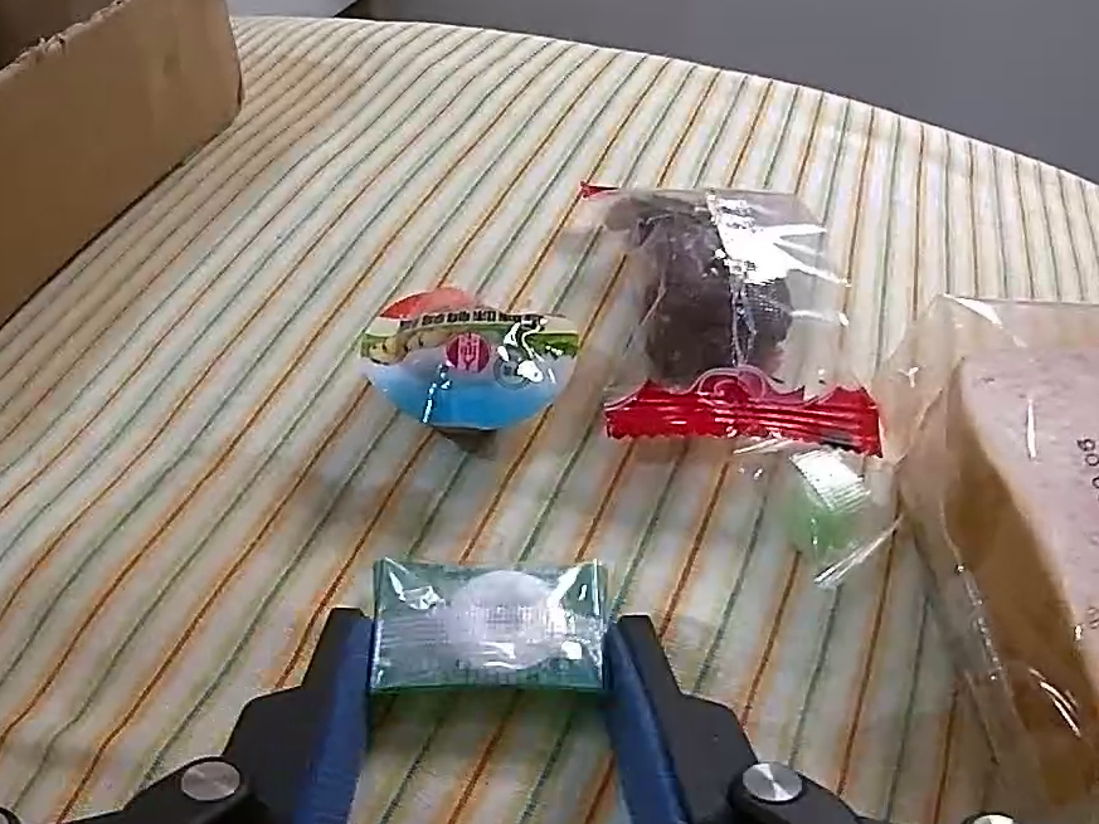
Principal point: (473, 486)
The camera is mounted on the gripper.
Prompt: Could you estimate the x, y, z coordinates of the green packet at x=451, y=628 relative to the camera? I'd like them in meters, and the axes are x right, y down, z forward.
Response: [-0.004, 0.028, 0.112]

